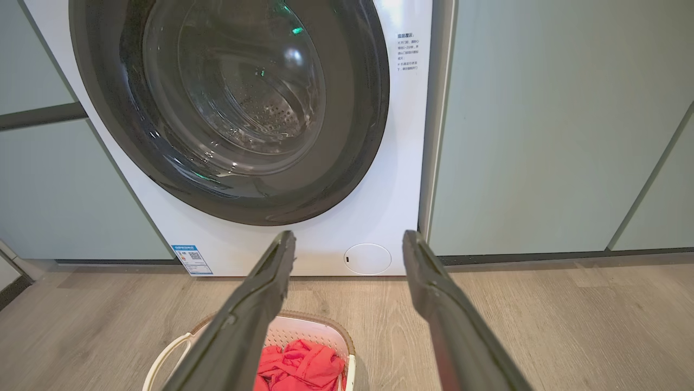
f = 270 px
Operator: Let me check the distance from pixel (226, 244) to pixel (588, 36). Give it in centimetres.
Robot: 77.8 centimetres.
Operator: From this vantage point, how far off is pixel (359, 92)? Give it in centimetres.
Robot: 38.7 centimetres.
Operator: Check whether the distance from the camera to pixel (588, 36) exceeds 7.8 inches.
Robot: Yep.
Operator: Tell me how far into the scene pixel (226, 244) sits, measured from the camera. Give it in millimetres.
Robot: 640 millimetres.
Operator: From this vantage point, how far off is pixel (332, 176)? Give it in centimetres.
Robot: 47.0 centimetres.
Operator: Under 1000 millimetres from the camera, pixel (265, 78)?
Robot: Yep.
